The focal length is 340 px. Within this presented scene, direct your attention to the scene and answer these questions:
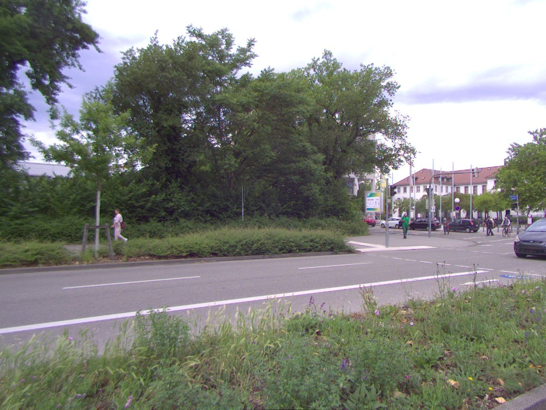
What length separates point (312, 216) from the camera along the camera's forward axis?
73.9ft

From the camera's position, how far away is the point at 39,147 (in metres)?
10.3

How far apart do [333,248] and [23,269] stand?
10.9 metres

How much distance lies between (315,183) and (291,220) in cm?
325

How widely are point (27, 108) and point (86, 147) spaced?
99.7ft

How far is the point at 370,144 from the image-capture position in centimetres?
3432

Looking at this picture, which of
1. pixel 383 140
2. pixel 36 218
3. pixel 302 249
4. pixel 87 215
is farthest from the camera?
pixel 383 140

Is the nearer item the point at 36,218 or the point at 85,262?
the point at 85,262

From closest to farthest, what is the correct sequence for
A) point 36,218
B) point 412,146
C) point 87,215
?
point 36,218 < point 87,215 < point 412,146

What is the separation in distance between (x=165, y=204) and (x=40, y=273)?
9.65 metres

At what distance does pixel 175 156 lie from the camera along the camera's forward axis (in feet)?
68.2

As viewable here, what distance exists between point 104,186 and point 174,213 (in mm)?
3811

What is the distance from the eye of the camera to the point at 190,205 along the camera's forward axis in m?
20.0

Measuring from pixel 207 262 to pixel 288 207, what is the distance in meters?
11.9

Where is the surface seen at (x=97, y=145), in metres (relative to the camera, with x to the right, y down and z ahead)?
(-5.52, -1.81, 10.93)

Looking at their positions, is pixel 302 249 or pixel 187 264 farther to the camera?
pixel 302 249

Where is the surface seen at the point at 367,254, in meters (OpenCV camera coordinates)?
(3.81, 1.89, 13.28)

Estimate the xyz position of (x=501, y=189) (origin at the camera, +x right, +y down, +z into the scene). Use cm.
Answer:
(2800, -181, 3967)

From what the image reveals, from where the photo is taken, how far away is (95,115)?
438 inches

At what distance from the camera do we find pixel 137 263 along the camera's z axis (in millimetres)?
10558

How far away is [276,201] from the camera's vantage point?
22751 millimetres

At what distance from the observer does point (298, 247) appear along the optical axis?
14.1 metres

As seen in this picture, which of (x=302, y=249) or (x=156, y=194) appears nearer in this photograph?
(x=302, y=249)
